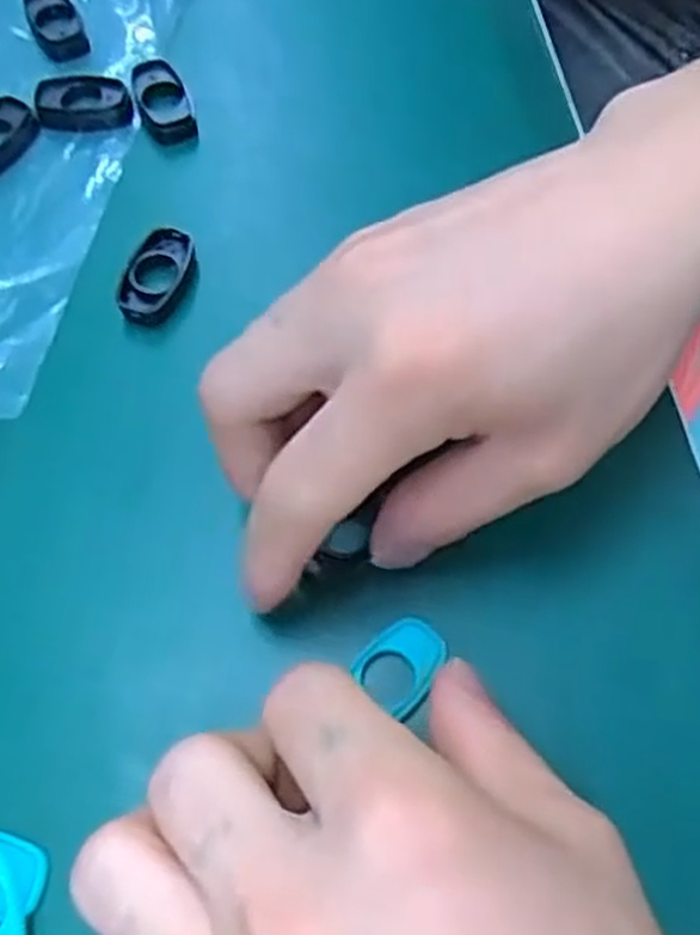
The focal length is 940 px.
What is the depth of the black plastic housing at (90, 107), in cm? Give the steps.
Endpoints: (34, 103), (132, 104)
Physical size: about 3.3 cm
Apparent size = sqrt((132 - 34)^2 + (104 - 103)^2) = 98 px
Depth = focal length * physical size / apparent size = 940 * 3.3 / 98 = 31.7 cm
